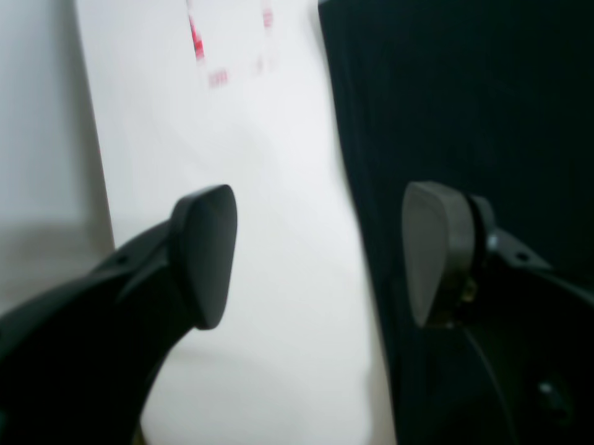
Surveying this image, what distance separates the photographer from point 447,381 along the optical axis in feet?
0.847

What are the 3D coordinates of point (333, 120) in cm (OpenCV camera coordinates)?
(3.1, -8.5, 27.9)

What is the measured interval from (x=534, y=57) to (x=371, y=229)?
170 mm

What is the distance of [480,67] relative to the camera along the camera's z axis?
236mm

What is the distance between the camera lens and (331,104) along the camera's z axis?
279 millimetres

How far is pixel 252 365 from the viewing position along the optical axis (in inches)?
12.74

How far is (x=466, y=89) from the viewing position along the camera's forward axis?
241 millimetres

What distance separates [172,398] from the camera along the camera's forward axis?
13.91 inches

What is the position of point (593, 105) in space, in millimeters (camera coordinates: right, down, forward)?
(200, -79, 208)

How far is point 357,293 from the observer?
11.17 inches

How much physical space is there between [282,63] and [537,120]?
205 millimetres

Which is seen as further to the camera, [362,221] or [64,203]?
[64,203]

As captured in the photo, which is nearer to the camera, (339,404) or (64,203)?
(339,404)

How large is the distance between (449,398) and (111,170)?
1.318 feet

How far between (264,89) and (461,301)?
0.883ft

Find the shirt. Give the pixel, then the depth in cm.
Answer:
(514, 112), 22.8 cm

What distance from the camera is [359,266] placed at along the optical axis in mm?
282
